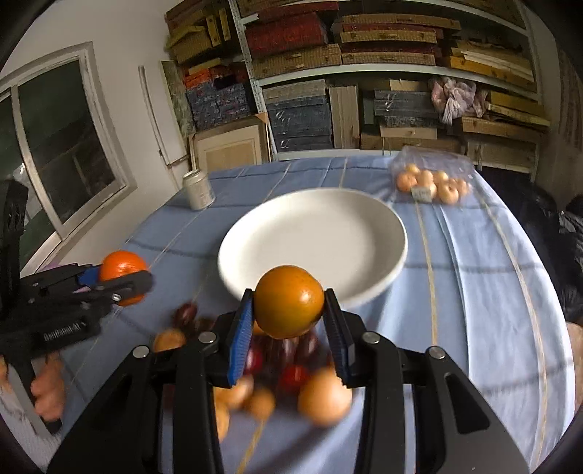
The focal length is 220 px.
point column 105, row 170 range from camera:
103.6 centimeters
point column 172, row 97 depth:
125.9 centimeters
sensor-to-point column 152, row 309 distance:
29.4 centimeters
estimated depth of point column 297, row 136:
133.0 centimeters
